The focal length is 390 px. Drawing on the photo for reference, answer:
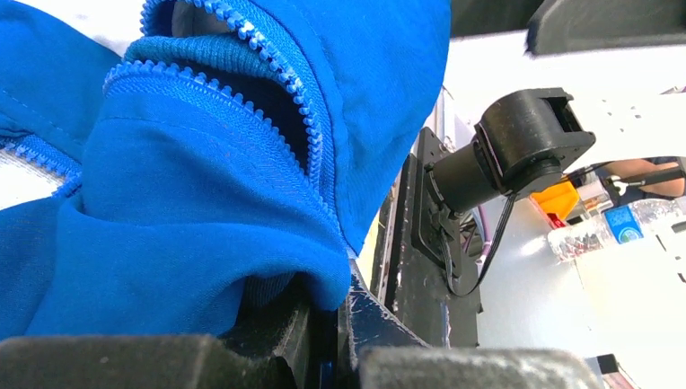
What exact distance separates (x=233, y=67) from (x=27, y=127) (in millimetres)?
103

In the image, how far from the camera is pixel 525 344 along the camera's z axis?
449mm

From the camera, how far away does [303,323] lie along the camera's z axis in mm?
84

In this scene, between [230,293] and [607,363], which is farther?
[607,363]

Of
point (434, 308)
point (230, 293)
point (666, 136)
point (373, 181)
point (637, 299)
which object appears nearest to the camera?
point (230, 293)

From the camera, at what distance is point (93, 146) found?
9.8 centimetres

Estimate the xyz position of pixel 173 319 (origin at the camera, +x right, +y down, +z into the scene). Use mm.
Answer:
(-37, 28, 85)

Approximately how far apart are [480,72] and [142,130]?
0.618 meters

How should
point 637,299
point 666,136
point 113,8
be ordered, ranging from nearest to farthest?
1. point 113,8
2. point 666,136
3. point 637,299

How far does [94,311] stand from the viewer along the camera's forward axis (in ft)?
0.293

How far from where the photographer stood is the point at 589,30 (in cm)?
12.4

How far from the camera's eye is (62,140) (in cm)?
15.6

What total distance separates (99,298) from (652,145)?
451mm

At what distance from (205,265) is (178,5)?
0.070 metres

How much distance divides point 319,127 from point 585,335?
75.2 cm

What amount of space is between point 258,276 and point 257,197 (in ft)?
0.063

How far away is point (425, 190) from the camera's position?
0.388 m

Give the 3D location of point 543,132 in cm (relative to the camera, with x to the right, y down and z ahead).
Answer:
(17.0, -5.2, 32.3)

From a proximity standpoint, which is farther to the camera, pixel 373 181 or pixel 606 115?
pixel 606 115

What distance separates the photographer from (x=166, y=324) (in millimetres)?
85

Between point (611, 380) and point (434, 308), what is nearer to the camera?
point (434, 308)

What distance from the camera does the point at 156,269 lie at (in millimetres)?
89

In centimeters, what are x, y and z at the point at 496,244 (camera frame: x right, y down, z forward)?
(15.2, 5.0, 37.7)
